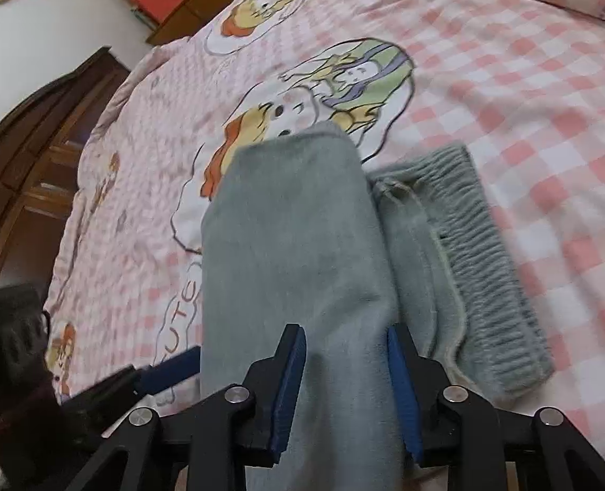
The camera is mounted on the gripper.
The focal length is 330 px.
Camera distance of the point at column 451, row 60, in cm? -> 21.0 cm
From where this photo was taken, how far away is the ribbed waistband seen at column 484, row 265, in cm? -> 11.5 cm
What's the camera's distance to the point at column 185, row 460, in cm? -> 6.7 cm
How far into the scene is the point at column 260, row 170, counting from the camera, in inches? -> 7.5 in
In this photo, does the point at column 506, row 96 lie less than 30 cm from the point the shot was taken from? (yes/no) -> yes
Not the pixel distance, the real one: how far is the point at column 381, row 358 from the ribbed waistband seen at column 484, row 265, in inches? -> 2.2 in
